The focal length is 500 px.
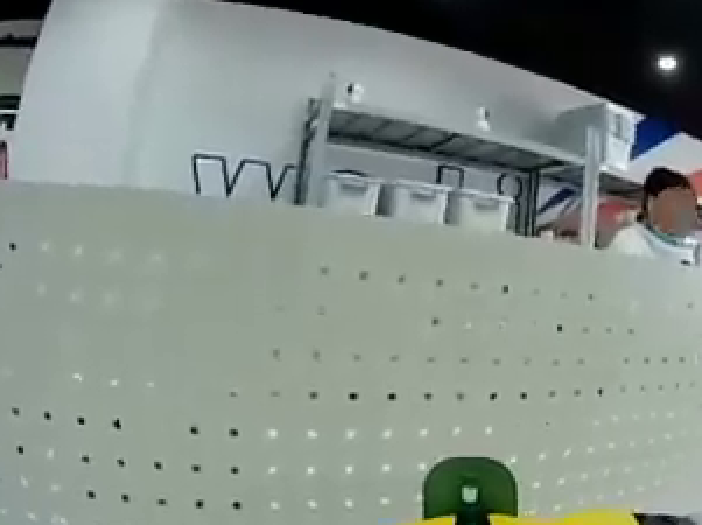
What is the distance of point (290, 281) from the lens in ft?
0.983

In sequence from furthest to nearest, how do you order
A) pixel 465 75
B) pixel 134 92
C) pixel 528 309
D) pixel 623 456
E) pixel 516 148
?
pixel 465 75, pixel 516 148, pixel 134 92, pixel 623 456, pixel 528 309

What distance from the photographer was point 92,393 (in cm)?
27.3

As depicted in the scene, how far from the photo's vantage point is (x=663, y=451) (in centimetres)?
37.6

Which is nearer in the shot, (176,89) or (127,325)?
(127,325)

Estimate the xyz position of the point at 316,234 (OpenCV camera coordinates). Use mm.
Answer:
(-22, -17, 302)

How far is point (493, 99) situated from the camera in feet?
9.919

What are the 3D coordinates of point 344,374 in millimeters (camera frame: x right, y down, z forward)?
(-6, 70, 308)

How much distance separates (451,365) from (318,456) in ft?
0.356

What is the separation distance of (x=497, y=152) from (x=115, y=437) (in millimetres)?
2663

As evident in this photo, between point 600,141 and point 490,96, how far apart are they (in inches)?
31.28

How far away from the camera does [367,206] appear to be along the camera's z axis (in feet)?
7.390

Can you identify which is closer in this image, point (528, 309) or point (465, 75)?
point (528, 309)

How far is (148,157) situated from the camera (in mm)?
2535

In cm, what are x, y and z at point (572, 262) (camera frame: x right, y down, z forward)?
(16.5, -0.1, 34.5)

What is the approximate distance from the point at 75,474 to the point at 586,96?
3.836 metres

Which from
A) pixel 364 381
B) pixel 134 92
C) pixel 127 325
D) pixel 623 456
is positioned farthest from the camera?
pixel 134 92

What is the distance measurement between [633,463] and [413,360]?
0.245 metres

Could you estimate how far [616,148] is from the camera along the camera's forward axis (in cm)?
263.6

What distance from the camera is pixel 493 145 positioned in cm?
254.8

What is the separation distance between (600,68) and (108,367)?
367.1 cm

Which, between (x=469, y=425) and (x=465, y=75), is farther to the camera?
(x=465, y=75)

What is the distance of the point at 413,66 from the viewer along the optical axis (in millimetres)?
2888
